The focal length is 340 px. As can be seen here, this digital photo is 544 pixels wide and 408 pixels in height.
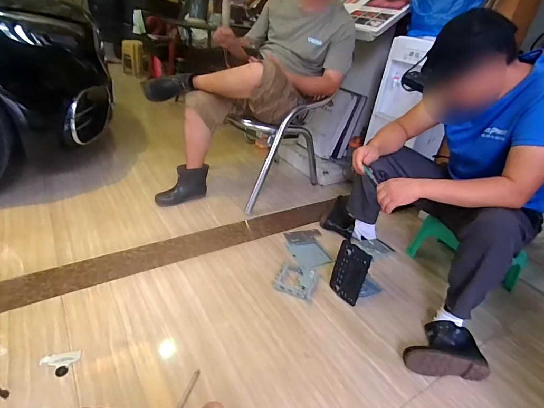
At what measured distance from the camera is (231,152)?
86.71 inches

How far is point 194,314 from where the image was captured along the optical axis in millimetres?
1071

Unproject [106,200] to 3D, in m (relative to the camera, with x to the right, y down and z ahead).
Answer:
(-0.778, -0.018, 1.560)

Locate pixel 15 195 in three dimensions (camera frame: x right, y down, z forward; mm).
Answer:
(-1206, -40, 1550)

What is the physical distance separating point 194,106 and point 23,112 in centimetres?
72.9

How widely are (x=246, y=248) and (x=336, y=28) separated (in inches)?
39.72

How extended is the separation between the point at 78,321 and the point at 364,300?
936 mm

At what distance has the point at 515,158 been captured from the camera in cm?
88.8

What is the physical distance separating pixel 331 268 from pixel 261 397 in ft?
1.824

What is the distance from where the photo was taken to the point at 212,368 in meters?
0.924

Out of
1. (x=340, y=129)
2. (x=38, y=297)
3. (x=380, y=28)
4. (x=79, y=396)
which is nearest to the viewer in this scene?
(x=79, y=396)

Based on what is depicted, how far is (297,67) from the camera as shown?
4.997ft

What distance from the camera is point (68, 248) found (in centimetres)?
125.9

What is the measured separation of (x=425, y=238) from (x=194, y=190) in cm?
105.6

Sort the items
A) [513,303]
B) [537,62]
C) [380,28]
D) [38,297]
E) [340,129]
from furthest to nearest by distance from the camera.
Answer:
[340,129]
[380,28]
[513,303]
[38,297]
[537,62]

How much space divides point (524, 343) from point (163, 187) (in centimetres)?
160.6

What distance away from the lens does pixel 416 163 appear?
1.271 metres

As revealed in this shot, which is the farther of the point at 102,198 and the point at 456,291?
the point at 102,198

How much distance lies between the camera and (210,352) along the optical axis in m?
0.965

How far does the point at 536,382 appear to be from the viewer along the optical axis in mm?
1020

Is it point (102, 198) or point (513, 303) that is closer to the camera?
point (513, 303)

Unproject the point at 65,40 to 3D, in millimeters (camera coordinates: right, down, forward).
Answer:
(-973, -767, 1557)

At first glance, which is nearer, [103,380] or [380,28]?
[103,380]
